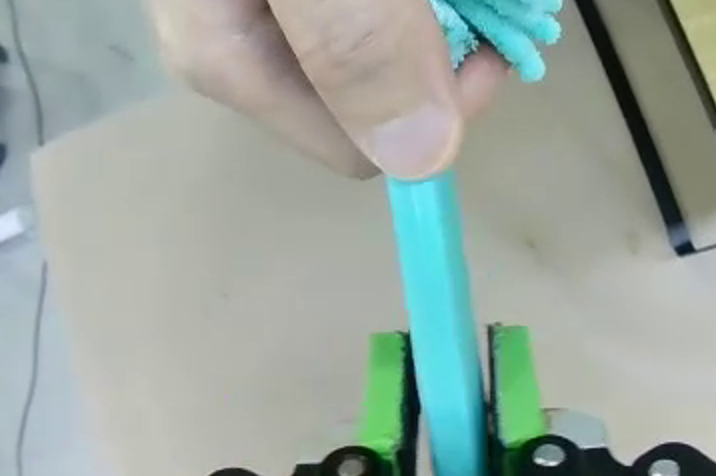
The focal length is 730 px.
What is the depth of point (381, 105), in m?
0.109
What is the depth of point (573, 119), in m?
0.421
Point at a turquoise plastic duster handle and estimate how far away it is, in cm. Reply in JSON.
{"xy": [427, 249], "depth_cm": 12.0}
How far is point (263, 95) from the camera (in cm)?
12.7
